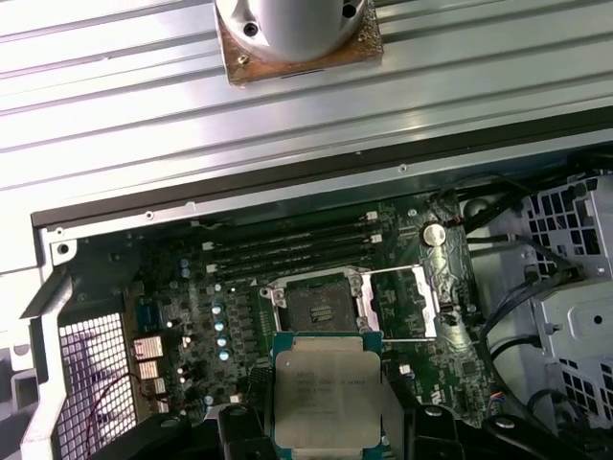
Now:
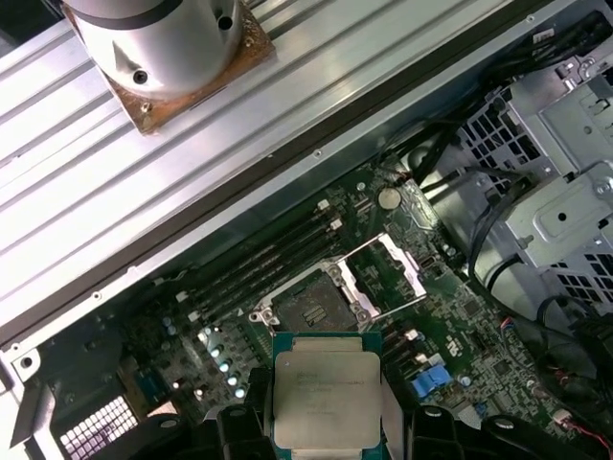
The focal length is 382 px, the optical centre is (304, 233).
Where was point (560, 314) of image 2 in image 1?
[550, 409]
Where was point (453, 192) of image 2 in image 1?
[495, 253]
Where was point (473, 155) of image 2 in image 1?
[529, 227]
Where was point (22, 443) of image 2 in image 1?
[29, 319]
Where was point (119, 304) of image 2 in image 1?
[153, 229]
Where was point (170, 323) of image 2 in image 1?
[187, 266]
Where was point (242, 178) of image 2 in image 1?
[325, 163]
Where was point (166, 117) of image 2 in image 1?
[257, 75]
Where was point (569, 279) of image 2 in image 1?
[573, 380]
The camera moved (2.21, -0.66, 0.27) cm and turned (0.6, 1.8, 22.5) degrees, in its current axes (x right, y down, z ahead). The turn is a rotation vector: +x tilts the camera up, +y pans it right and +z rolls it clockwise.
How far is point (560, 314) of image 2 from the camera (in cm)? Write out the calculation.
In image 1: (550, 409)
Lens distortion: small
Corrected for the turn = (550, 409) rotated by (-0.6, -1.8, -22.5) degrees = (582, 306)
Disparity in x = 582 - 560 = 22 px
Pixels from centre = 582 - 304 = 278 px
Depth = (focal length × move right - pixels from centre × move ahead) / disparity = (382 × 2.21 - 278 × 0.27) / 22 = (844.22 - 75.06) / 22 = 769.16 / 22 = 35.0 cm
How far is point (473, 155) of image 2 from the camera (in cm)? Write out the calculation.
In image 1: (529, 227)
Lens distortion: small
Corrected for the turn = (529, 227) rotated by (-0.6, -1.8, -22.5) degrees = (495, 149)
Disparity in x = 495 - 473 = 22 px
Pixels from centre = 495 - 304 = 191 px
Depth = (focal length × move right - pixels from centre × move ahead) / disparity = (382 × 2.21 - 191 × 0.27) / 22 = (844.22 - 51.57) / 22 = 792.65 / 22 = 36.0 cm
